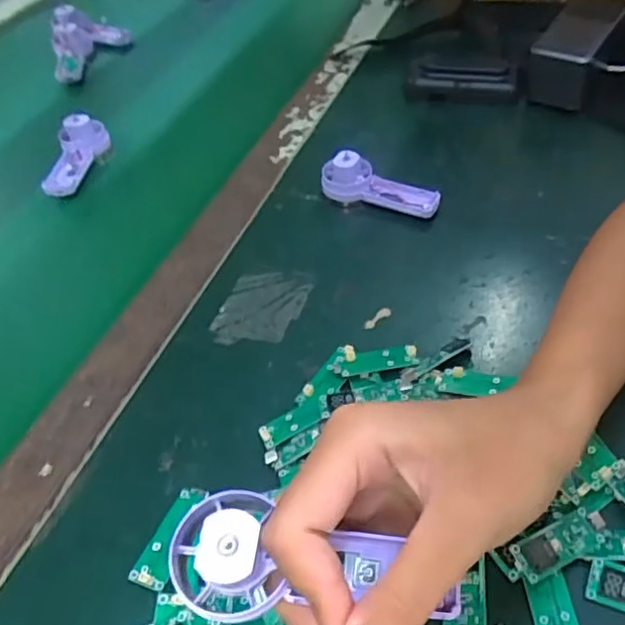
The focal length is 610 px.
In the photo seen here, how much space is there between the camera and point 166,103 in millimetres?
738

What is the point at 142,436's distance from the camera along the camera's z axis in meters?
0.351

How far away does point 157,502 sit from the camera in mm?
325

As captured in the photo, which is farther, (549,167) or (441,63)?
(441,63)

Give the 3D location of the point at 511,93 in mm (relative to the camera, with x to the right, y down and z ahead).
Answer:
(184, -201, 553)

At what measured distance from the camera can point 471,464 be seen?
0.184 metres

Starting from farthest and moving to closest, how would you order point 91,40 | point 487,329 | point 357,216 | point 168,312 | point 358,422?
1. point 91,40
2. point 357,216
3. point 168,312
4. point 487,329
5. point 358,422

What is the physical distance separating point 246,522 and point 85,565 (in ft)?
0.529

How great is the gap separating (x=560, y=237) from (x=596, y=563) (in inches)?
9.63

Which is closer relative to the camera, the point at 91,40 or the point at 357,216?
the point at 357,216

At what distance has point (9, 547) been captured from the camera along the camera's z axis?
1.041 ft

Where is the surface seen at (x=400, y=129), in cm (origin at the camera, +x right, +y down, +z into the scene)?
(8.0, -16.1, 54.6)

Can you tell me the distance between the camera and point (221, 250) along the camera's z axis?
1.552 ft

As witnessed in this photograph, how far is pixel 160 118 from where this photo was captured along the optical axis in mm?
711

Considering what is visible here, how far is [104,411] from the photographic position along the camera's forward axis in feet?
1.209

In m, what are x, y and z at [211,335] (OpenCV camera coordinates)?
(-0.062, 0.016, 0.400)

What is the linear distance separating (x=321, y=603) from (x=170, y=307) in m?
0.278

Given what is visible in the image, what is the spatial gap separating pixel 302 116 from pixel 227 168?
0.655 ft

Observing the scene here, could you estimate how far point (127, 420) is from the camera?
0.358 meters

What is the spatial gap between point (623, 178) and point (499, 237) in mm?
125

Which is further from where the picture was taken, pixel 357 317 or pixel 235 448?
pixel 357 317

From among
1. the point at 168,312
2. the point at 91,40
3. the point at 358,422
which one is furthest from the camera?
the point at 91,40

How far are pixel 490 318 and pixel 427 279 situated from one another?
54 mm
